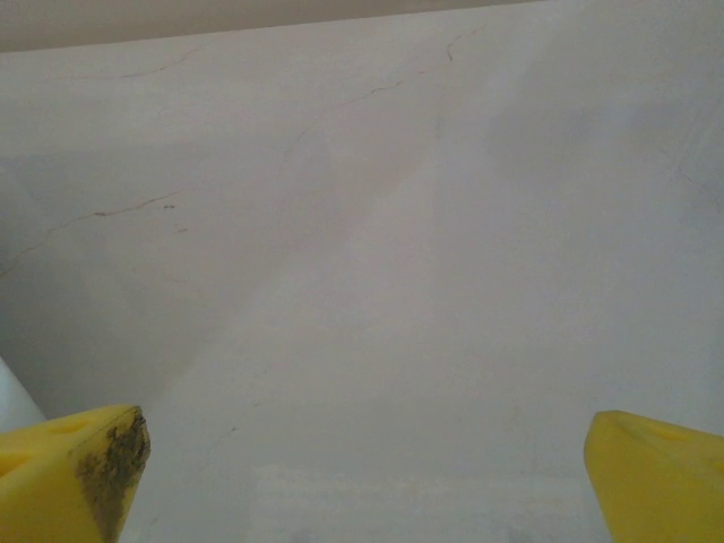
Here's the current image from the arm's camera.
[INFO] depth of the surface at (125, 415): 8.7cm.
[INFO] the surface at (648, 154) to the surface at (483, 299) depth separation: 4.0cm.
[INFO] the surface at (151, 487) z distance from camera: 15.5cm.
[INFO] depth to the surface at (476, 186): 22.8cm.
[INFO] estimated depth of the surface at (680, 154): 22.3cm.
